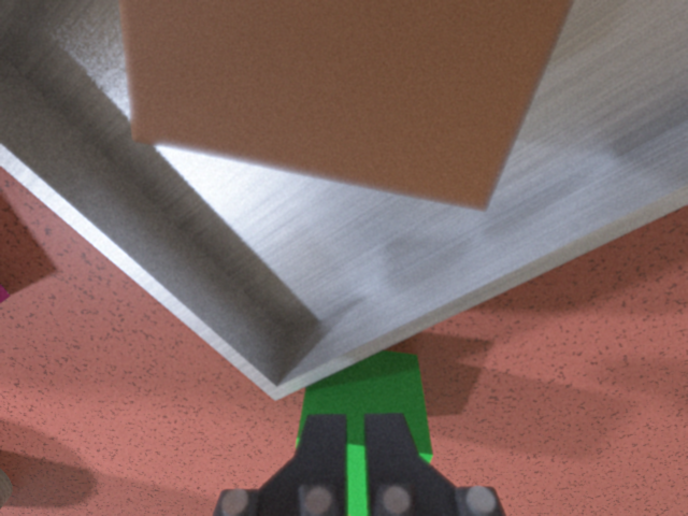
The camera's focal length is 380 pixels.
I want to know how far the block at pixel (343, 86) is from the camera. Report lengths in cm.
About 4.0 cm.
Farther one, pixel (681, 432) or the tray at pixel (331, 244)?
It's pixel (681, 432).
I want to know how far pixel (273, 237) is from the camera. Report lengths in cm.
Around 10.9 cm.
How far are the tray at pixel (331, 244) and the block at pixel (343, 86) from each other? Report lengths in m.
About 0.071 m, straight-line.
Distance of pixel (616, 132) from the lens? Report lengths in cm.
9.0 cm.
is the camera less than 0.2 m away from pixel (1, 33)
yes
